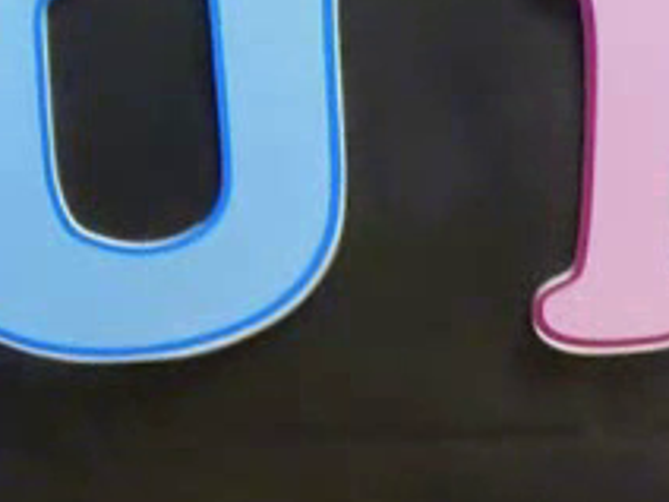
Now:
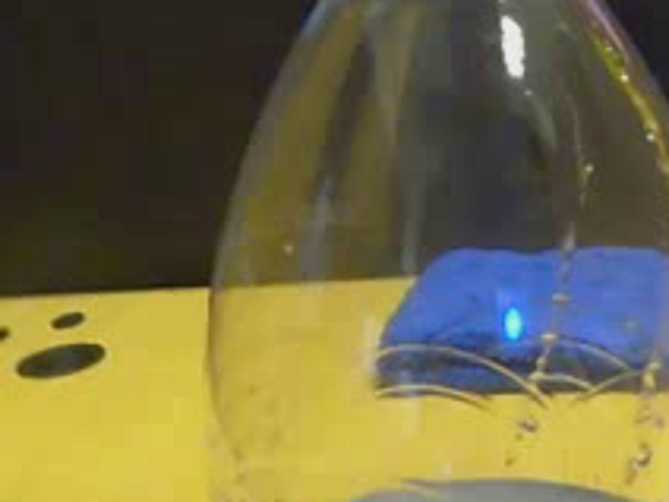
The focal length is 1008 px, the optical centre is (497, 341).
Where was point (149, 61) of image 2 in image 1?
out of view
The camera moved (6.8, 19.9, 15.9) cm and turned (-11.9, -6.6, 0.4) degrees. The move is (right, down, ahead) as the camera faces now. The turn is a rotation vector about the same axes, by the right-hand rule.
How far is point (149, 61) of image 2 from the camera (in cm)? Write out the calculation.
In image 1: out of view, so can't triangulate
Depth by eye ≈ 52.9 cm
